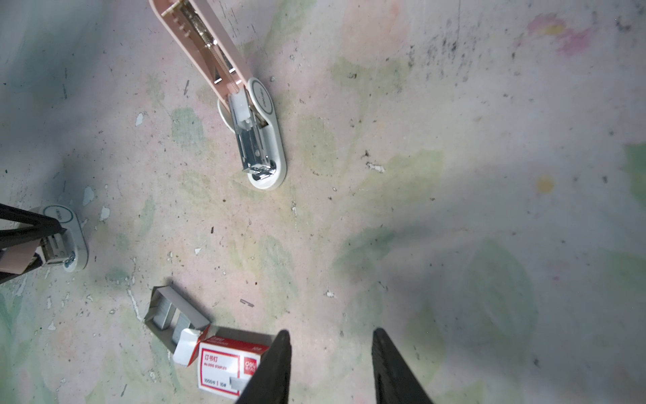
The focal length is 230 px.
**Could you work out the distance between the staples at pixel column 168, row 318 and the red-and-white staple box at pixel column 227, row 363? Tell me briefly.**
Just about 7.1 cm.

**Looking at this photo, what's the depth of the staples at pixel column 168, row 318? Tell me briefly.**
Looks like 18.2 cm.

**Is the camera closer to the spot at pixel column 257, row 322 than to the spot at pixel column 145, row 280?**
yep

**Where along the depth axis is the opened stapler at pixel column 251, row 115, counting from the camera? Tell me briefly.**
Depth: 14.4 cm.

